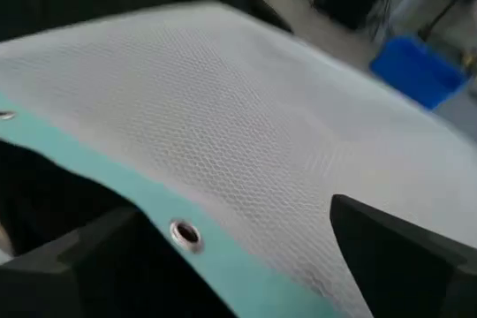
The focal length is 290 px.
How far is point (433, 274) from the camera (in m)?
0.06
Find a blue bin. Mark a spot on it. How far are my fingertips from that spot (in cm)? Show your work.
Where the fingertips would meet: pixel (245, 207), depth ~ 10.9 cm
Blue bin: pixel (409, 66), depth ~ 200.3 cm
Ahead = object depth - fingertip depth = 200.3 - 10.9 = 189.4 cm
Right of the fingertips ~ 133.9 cm
Down from the fingertips ~ -66.9 cm
Straight-line distance = sqrt(ahead**2 + right**2 + down**2) = sqrt(189.4**2 + 133.9**2 + (-66.9)**2) = 241.4 cm
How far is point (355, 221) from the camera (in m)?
0.09
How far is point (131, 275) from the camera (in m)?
0.08
